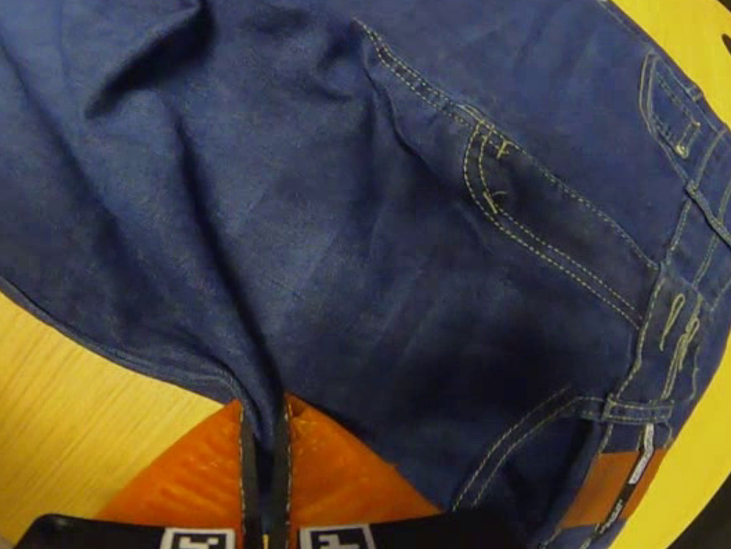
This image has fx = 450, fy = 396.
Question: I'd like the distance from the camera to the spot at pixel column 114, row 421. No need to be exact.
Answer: 14 centimetres

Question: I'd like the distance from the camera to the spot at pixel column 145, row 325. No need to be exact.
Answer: 14 centimetres

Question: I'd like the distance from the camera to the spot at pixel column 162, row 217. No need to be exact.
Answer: 14 centimetres

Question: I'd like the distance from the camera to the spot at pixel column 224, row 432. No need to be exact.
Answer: 12 centimetres

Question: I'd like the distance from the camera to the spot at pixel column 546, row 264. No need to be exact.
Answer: 17 centimetres

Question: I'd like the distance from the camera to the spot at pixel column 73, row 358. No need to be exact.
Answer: 13 centimetres

